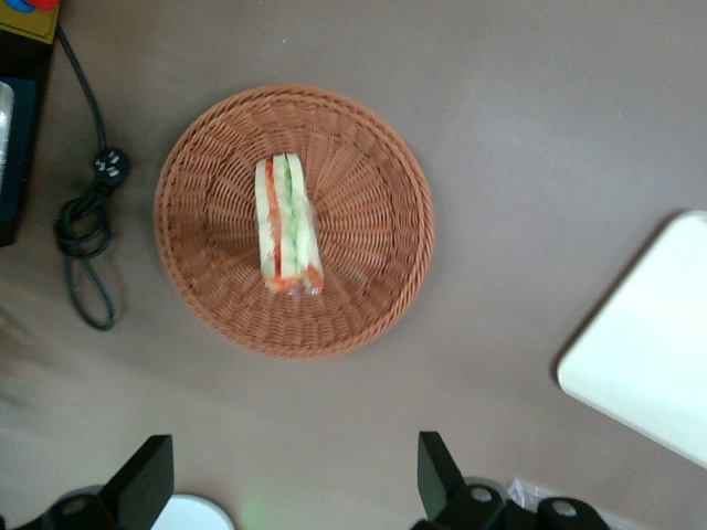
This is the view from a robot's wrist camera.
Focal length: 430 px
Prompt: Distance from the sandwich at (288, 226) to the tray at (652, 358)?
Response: 48.0 cm

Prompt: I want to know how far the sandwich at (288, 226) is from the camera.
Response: 39.4 cm

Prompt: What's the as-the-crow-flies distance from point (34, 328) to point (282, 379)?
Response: 31.3 cm

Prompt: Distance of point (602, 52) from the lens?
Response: 44.4 cm

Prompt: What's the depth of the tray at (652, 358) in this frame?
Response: 53.4 cm

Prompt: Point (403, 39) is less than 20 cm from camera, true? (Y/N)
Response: N

